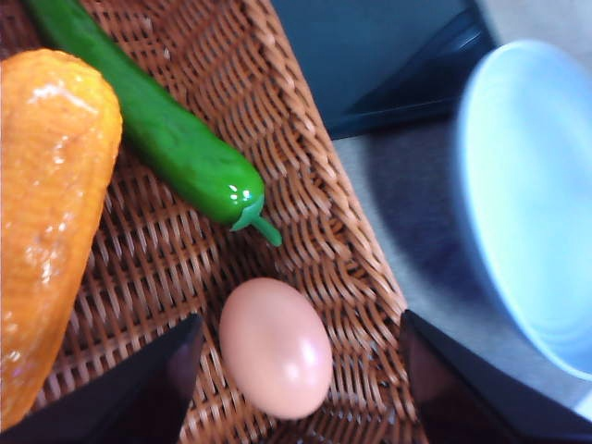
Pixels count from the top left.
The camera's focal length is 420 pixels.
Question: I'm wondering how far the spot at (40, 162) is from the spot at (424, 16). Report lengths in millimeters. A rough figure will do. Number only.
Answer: 301

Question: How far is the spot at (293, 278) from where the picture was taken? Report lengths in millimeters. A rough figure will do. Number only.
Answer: 201

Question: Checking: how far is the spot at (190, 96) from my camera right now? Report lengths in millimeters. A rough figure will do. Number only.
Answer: 218

